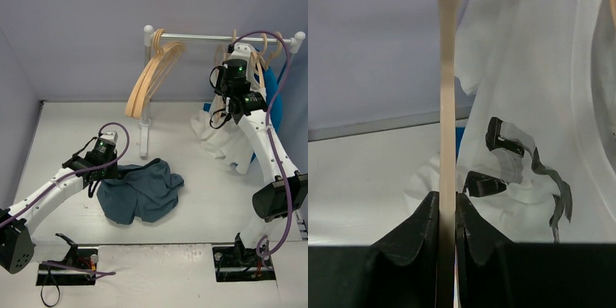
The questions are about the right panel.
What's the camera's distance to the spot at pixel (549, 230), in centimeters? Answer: 38.7 cm
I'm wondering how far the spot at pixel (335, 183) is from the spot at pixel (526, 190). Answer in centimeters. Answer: 32.7 cm
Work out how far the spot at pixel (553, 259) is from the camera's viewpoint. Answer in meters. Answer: 0.034 m
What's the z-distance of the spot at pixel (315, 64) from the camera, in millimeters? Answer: 408 mm
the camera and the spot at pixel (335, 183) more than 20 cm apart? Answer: yes
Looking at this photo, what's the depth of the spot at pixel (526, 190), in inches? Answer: 16.4 in
